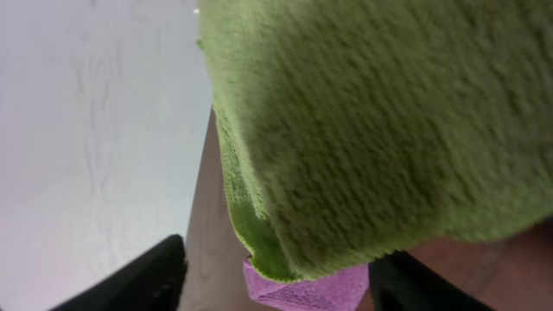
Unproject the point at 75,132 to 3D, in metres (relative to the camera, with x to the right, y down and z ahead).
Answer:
(-0.267, -0.029, 0.374)

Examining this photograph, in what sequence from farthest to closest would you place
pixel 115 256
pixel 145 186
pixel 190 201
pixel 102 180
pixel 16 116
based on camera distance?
pixel 115 256 > pixel 190 201 > pixel 145 186 > pixel 102 180 > pixel 16 116

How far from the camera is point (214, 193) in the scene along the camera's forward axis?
0.387 m

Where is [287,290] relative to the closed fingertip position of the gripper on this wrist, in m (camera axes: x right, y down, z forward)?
(0.008, 0.049, 0.077)

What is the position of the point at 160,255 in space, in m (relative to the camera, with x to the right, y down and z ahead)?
(-0.031, 0.027, 0.076)

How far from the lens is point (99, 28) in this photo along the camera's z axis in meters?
0.303

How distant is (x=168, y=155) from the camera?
445mm

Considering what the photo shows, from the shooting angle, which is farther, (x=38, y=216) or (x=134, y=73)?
(x=38, y=216)

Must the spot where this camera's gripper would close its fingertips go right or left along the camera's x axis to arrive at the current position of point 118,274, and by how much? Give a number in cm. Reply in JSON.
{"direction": "left", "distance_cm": 3.5}

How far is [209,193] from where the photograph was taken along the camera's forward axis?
41.3 cm

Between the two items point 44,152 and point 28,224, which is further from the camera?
point 28,224

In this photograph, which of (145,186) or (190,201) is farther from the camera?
(190,201)

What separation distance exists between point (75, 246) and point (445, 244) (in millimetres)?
623

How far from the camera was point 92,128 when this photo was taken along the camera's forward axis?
37.7 centimetres

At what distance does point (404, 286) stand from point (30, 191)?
1.724 feet

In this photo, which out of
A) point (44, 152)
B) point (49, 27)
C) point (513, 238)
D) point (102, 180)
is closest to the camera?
point (513, 238)

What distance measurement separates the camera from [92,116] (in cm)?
36.6

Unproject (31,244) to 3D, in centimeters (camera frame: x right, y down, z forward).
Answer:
(-42.4, 15.7, 48.5)

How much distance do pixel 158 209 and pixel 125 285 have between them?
50.6 centimetres

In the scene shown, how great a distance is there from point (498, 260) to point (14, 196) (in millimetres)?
560

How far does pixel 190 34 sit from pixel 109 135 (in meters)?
0.186

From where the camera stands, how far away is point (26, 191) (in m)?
0.412

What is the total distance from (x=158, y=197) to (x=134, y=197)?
0.040m

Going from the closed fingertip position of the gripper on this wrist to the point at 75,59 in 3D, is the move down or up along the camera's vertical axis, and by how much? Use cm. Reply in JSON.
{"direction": "up", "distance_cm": 14.3}

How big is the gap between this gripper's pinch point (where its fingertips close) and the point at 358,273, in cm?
7.1

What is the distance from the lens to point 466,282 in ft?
0.360

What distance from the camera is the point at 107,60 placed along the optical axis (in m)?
0.327
